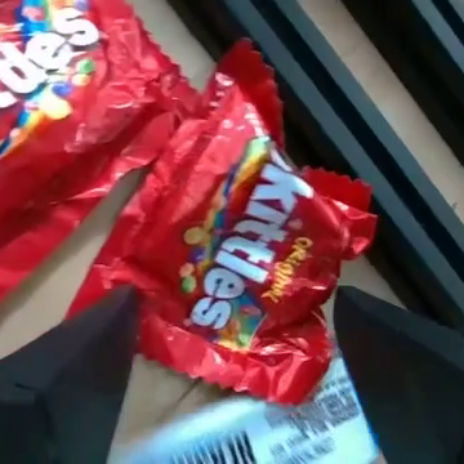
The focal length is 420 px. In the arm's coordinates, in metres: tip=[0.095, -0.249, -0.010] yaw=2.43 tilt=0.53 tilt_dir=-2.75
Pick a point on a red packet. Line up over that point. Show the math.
Red packet: pixel (240, 258)
Spot straight below the gripper: (242, 303)
Error right in the image ≈ -0.002 m
Error up in the image ≈ 0.011 m
Image right, in the arm's axes = (cos(yaw), sin(yaw)) = (cos(2.43), sin(2.43)) = (-0.757, 0.653)
Image up, in the arm's axes = (-sin(yaw), cos(yaw)) = (-0.653, -0.757)
Move = error right × image right + error up × image up = -0.002 × (-0.757, 0.653) + 0.011 × (-0.653, -0.757) = (-0.006, -0.010) m
Target = tip + move = (0.095, -0.249) + (-0.006, -0.010) = (0.089, -0.259) m
Length of the move = √((-0.006)² + (-0.010)²) = 0.012 m
Lined up to begin with (within 0.02 m)? 0.012 < 0.02, so yes
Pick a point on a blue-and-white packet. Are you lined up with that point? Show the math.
Blue-and-white packet: pixel (277, 419)
Spot straight below the gripper: (242, 303)
Error right in the image ≈ 0.013 m
Error up in the image ≈ -0.031 m
Image right, in the arm's axes = (cos(yaw), sin(yaw)) = (cos(2.43), sin(2.43)) = (-0.757, 0.653)
Image up, in the arm's axes = (-sin(yaw), cos(yaw)) = (-0.653, -0.757)
Move = error right × image right + error up × image up = 0.013 × (-0.757, 0.653) + (-0.031) × (-0.653, -0.757) = (0.010, 0.032) m
Target = tip + move = (0.095, -0.249) + (0.010, 0.032) = (0.105, -0.217) m
Length of the move = √(0.010² + 0.032²) = 0.034 m
Lined up (within 0.02 m)? 0.034 ≥ 0.02, so no
